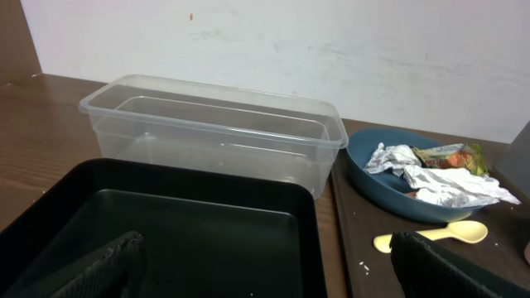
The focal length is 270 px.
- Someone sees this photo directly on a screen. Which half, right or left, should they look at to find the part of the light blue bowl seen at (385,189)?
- right
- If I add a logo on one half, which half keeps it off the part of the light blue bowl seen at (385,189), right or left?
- left
